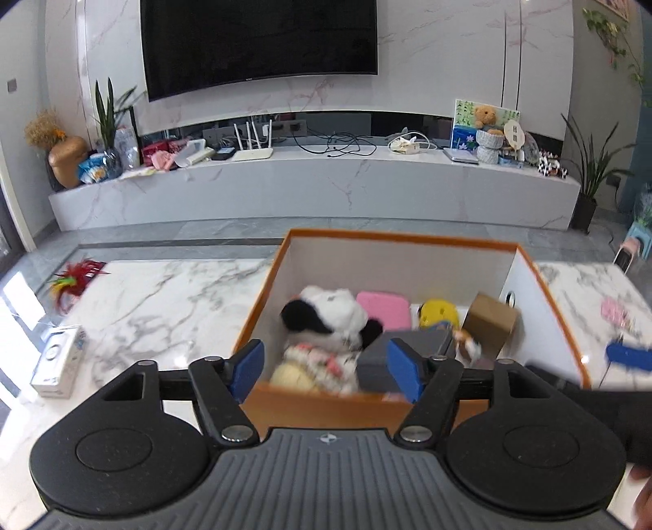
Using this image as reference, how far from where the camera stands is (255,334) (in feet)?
0.841

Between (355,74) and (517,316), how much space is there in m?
1.401

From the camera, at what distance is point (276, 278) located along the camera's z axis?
0.317 m

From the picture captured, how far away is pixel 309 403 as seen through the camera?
0.195 meters

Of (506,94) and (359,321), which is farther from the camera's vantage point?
(506,94)

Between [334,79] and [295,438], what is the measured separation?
1.577m

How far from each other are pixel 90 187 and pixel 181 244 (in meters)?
0.865

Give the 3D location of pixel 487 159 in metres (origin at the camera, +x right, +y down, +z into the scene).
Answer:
(0.805, -0.576, 1.307)

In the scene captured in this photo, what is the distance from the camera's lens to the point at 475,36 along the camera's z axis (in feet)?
3.413

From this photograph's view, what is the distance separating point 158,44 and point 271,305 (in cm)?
163.7

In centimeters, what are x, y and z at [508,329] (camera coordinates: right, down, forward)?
(20.3, 6.2, 29.5)

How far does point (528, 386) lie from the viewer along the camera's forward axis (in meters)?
0.076

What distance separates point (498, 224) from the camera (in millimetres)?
1419

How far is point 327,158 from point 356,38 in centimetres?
60.4

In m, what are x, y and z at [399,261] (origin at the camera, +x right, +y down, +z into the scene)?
(0.089, -0.015, 0.365)

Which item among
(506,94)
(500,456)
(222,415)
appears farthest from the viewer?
(506,94)

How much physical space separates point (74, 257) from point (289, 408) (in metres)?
1.887

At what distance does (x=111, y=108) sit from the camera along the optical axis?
122.1cm

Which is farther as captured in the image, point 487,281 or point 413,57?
point 413,57

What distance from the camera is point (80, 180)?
1.439m

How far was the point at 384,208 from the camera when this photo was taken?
56.45 inches

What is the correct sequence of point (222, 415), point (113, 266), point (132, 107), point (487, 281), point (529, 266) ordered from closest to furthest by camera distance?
1. point (222, 415)
2. point (529, 266)
3. point (487, 281)
4. point (113, 266)
5. point (132, 107)
